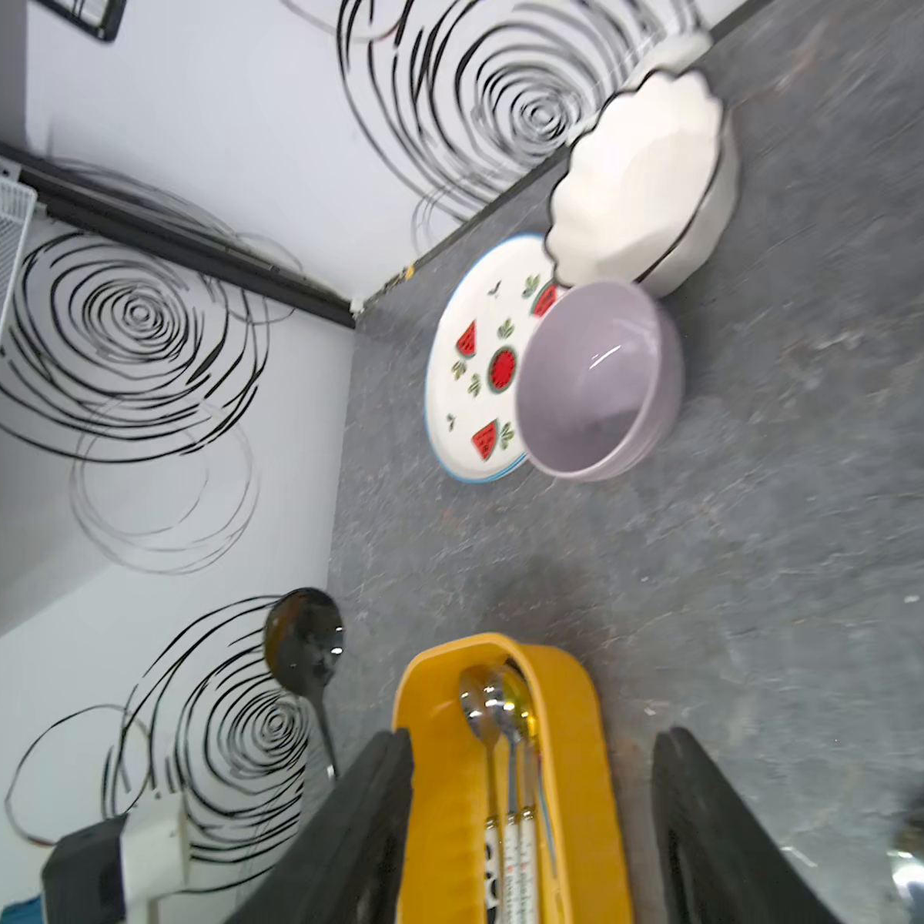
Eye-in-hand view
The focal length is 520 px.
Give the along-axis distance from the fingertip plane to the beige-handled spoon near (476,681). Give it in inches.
It's 8.8 in.

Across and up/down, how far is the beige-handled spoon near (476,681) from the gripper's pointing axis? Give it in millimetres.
It's 44 mm left and 233 mm down.

